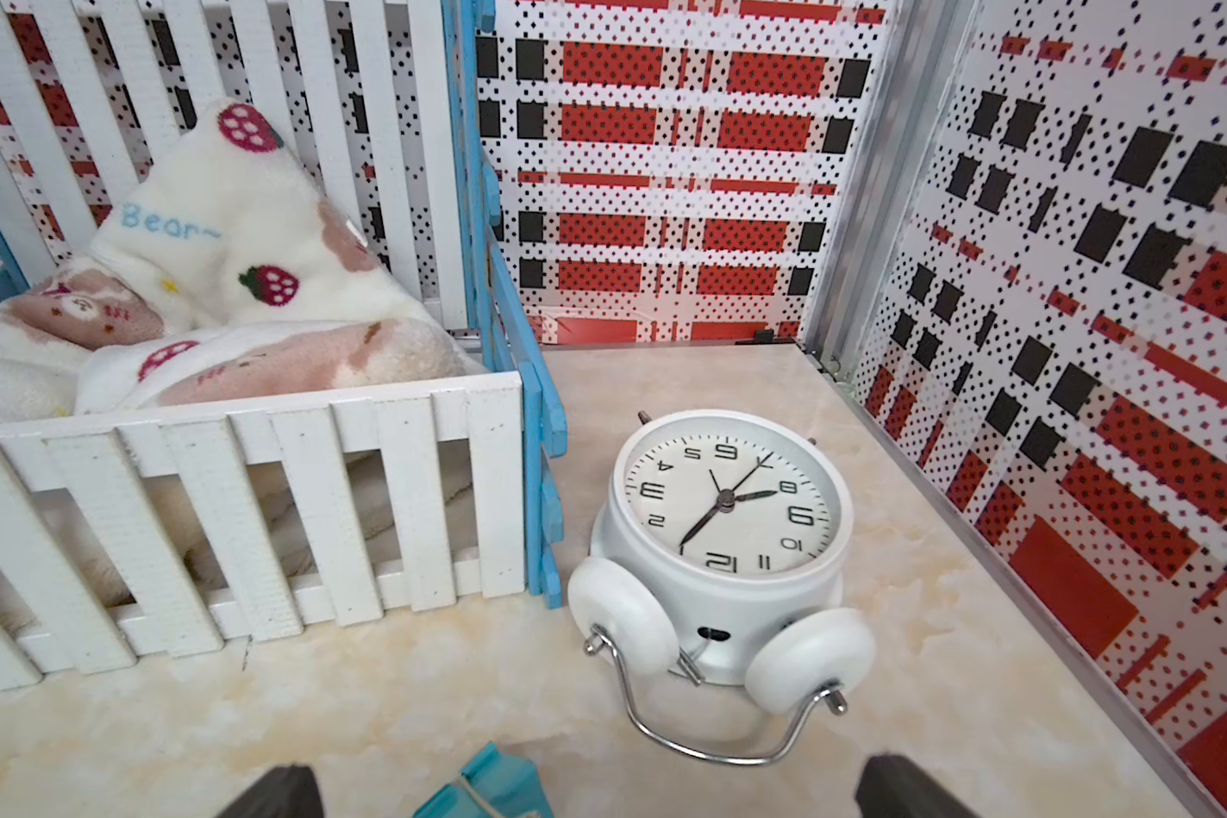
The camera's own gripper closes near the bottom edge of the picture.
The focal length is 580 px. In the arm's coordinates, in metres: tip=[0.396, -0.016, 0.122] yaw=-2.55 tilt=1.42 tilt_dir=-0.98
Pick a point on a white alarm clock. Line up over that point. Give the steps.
White alarm clock: pixel (705, 587)
Where the gripper would land: below the image
Gap right in the image ≈ 0.046 m
Gap up in the image ≈ 0.106 m
Image right, in the arm's axes = (cos(yaw), sin(yaw)) = (cos(-2.55), sin(-2.55)) = (-0.830, -0.558)
Image up, in the arm's axes = (-sin(yaw), cos(yaw)) = (0.558, -0.830)
Move = gap right · image right + gap up · image up = 0.046 · (-0.830, -0.558) + 0.106 · (0.558, -0.830) = (0.021, -0.114) m
New position = tip + move = (0.396, -0.016) + (0.021, -0.114) = (0.417, -0.130) m
Distance to move = √(0.021² + (-0.114)²) = 0.116 m
Lined up already (within 0.02 m)? 0.116 ≥ 0.02, so no
